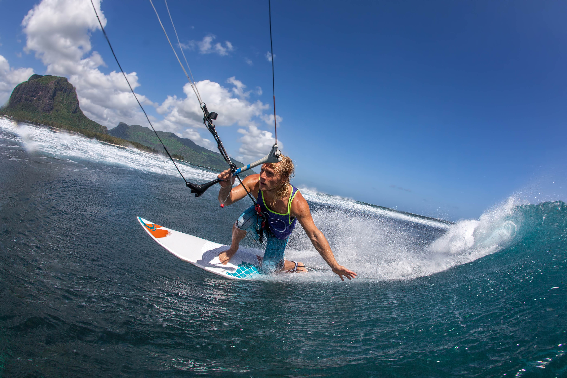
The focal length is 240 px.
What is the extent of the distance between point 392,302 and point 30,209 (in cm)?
651

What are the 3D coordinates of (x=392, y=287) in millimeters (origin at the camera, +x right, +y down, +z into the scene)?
(1989, 1798, 4398)

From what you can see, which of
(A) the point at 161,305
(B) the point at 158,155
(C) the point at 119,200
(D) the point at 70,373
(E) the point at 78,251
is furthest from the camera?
(B) the point at 158,155

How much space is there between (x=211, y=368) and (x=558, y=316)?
346 centimetres

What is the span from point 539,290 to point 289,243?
5.77 m

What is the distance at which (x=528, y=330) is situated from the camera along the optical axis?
7.68 ft

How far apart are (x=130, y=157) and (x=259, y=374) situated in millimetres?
27202

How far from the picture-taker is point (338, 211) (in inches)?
869

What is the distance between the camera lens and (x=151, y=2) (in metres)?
3.26

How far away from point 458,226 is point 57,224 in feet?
47.4

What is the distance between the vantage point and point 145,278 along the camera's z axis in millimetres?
3324

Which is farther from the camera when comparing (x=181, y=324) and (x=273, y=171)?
(x=273, y=171)

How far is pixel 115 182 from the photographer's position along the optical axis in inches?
375

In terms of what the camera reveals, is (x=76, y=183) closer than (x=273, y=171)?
No

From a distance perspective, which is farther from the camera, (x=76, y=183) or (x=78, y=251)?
(x=76, y=183)

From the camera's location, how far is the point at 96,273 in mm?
3072

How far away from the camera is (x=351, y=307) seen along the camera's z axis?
3.32 meters

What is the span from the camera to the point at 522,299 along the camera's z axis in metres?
3.16

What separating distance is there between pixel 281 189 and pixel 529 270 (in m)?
4.73

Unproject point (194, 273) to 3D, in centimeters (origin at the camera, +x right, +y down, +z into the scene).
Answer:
(-146, 139, 397)

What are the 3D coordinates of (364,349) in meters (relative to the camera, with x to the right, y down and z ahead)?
(0.75, 1.49, 2.24)

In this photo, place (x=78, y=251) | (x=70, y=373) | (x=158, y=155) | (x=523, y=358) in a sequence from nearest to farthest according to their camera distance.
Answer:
(x=70, y=373) → (x=523, y=358) → (x=78, y=251) → (x=158, y=155)

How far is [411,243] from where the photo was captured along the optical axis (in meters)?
11.1
